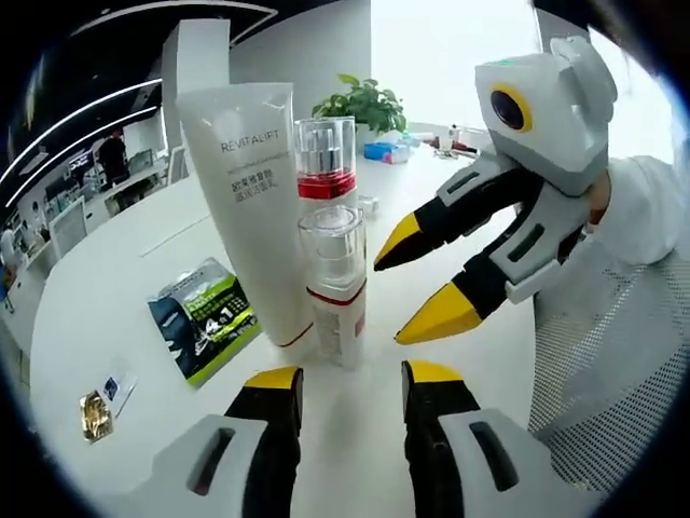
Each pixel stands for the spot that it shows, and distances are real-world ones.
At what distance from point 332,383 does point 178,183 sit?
38.34 inches

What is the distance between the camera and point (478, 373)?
0.153 metres

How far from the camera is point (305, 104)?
237.6cm

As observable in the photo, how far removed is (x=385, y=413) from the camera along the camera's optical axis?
136 millimetres

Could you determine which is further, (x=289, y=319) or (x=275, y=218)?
(x=289, y=319)

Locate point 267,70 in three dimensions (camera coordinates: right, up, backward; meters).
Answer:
(-1.154, 2.674, -2.269)

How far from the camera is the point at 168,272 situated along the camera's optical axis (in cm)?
26.2

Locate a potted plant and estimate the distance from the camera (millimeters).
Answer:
(367, 103), 743 millimeters

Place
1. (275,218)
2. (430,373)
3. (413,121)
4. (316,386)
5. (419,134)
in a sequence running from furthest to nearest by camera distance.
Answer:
(413,121) > (419,134) > (316,386) > (275,218) > (430,373)

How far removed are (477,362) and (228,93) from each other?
0.804 ft

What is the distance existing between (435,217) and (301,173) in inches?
3.53

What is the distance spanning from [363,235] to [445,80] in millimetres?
2473

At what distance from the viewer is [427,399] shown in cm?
6.9

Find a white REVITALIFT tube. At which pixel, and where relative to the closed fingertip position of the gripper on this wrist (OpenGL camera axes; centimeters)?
(250, 205), offset (-4.1, 7.4, 3.2)

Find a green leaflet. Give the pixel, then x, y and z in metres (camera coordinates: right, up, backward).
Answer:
(205, 324), at (-0.146, -0.066, -0.193)

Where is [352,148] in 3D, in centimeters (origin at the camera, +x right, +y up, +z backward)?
(0.2, 7.2, -13.7)

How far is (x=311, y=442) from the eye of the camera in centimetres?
11.7

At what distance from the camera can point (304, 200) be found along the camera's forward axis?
134 mm

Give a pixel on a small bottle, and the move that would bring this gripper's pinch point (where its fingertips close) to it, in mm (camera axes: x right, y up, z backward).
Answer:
(334, 288), offset (-5, 36, 11)

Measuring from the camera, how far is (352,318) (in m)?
0.129

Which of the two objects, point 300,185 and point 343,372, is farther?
point 343,372

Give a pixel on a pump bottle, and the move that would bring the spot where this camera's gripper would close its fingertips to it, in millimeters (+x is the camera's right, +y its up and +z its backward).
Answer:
[326, 162], offset (-11, 108, -4)
